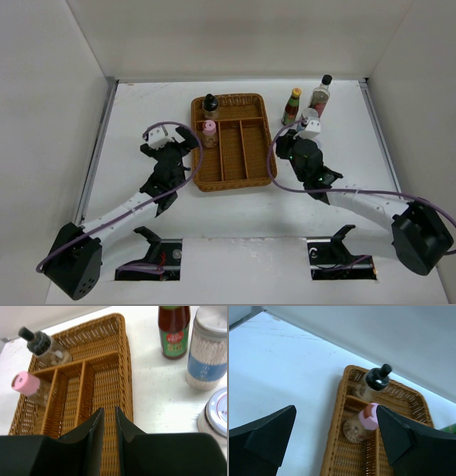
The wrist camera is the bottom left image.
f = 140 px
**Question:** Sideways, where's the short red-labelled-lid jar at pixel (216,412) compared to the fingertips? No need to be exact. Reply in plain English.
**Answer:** Should be 12 centimetres to the right.

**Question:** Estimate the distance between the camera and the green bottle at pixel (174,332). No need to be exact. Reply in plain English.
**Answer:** Roughly 24 centimetres.

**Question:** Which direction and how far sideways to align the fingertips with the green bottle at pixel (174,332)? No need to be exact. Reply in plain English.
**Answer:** It's 11 centimetres to the right.

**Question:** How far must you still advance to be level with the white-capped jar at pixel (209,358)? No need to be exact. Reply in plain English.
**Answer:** I'd say 7 centimetres.

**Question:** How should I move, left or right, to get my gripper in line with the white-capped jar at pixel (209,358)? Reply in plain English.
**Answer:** Right.

